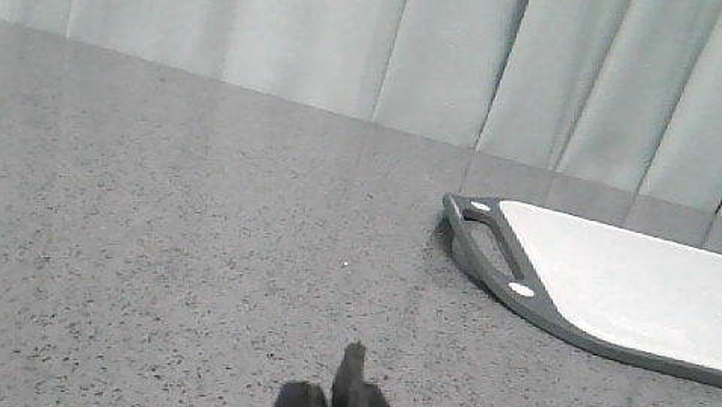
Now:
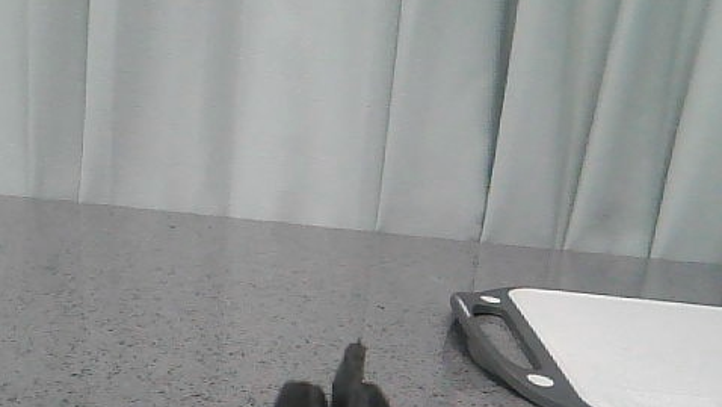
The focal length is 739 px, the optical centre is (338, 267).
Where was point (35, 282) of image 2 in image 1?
[13, 109]
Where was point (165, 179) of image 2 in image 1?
[160, 28]
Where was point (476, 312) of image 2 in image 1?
[465, 216]
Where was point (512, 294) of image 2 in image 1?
[502, 205]
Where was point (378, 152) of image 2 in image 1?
[388, 37]
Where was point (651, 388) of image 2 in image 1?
[628, 313]
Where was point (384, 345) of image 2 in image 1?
[370, 232]
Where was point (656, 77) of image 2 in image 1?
[686, 6]
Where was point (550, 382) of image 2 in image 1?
[531, 292]
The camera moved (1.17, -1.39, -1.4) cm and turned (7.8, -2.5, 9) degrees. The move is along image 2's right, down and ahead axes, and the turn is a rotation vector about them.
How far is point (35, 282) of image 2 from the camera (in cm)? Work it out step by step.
In image 1: (13, 109)
Lens distortion: small
Without the rotation = (13, 109) rotated by (-7.8, 2.5, -9) degrees = (43, 262)
Parallax in y = 262 − 282 = -20 px
Pixels from centre = 262 − 267 = -5 px
Depth = (focal length × move down − pixels from centre × move ahead) / parallax = (739 × (-1.39) − (-5) × (-1.4)) / (-20) = (-1027.21 − 7) / (-20) = -1034.21 / (-20) = 51.7 cm
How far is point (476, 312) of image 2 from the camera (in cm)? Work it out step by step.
In image 1: (465, 216)
Lens distortion: small
Without the rotation = (465, 216) rotated by (-7.8, 2.5, -9) degrees = (496, 294)
Parallax in x = 496 − 476 = 20 px
Pixels from centre = 496 − 338 = 158 px
Depth = (focal length × move right − pixels from centre × move ahead) / parallax = (739 × 1.17 − 158 × (-1.4)) / 20 = (864.63 − (-221.2)) / 20 = 1085.83 / 20 = 54.3 cm
